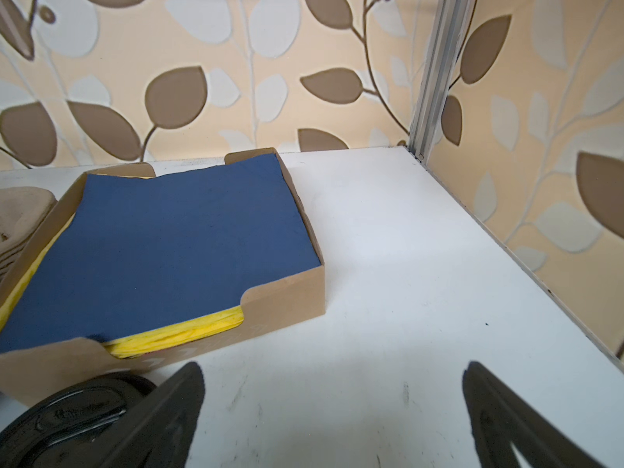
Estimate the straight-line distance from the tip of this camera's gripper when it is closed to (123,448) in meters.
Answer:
0.060

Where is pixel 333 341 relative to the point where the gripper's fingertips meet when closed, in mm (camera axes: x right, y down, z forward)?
(11, 32, 117)

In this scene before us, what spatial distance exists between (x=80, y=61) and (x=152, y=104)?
0.296 feet

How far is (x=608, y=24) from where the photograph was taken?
0.205 m

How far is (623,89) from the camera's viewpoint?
0.203 metres

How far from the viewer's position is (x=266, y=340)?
21.5 cm

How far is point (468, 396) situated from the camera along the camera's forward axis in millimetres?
92

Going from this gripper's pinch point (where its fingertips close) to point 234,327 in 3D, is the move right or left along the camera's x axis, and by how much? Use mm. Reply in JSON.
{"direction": "left", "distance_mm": 63}

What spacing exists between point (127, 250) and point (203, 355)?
0.101 metres

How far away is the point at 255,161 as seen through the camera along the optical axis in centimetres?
32.2

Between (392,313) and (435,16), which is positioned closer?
(392,313)

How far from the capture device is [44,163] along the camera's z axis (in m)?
0.449

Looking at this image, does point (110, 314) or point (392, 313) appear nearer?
point (110, 314)

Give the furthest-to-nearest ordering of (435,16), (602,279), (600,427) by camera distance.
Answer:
(435,16), (602,279), (600,427)

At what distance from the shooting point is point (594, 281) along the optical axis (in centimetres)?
24.3

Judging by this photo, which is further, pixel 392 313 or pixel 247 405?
pixel 392 313

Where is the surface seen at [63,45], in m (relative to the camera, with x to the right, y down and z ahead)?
(-0.331, -0.236, 0.371)

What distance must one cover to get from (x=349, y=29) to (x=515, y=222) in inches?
14.30

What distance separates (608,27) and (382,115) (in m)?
0.314

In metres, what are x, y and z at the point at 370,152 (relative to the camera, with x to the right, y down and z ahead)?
(0.114, -0.145, 0.490)

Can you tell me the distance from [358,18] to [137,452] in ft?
1.653

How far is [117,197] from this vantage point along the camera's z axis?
0.913 feet

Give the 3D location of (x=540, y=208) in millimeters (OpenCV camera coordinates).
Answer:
(266, -28, 285)

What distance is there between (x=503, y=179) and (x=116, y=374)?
0.435 m

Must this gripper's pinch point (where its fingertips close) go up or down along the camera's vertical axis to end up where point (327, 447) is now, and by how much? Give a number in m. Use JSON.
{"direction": "down", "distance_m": 0.073}

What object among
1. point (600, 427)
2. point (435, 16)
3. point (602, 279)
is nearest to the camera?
point (600, 427)

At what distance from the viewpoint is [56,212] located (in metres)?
0.250
